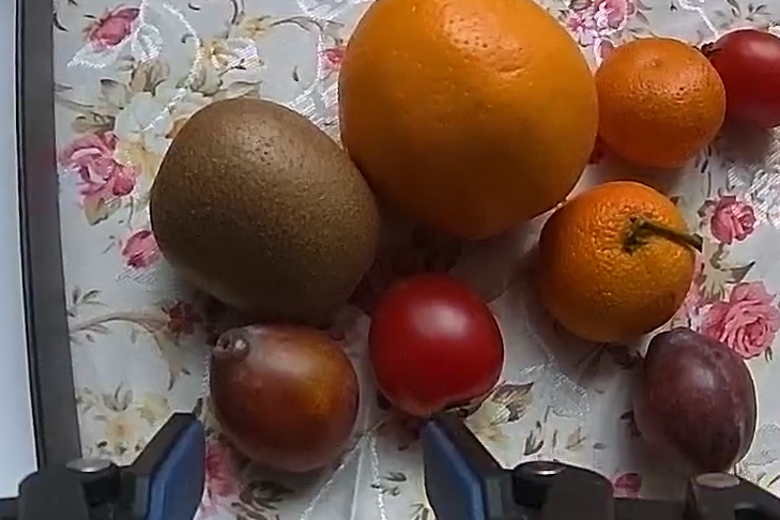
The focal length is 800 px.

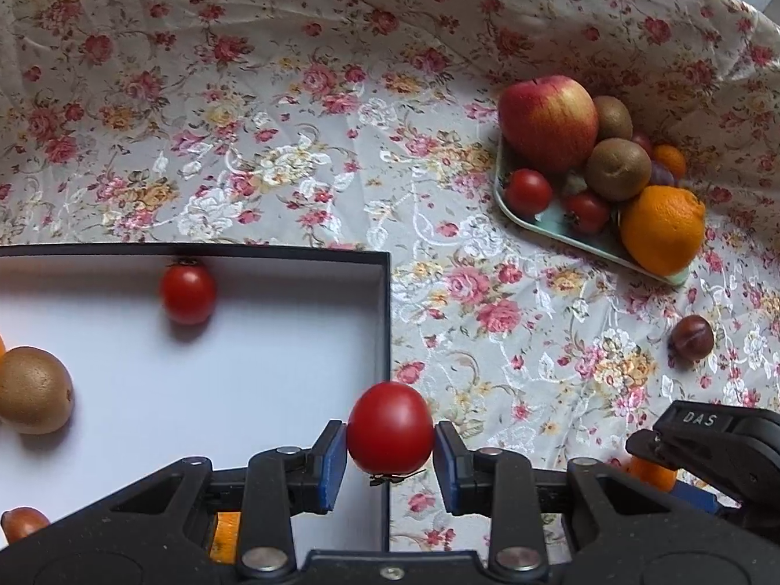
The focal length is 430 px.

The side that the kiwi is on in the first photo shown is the left.
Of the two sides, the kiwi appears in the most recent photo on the left.
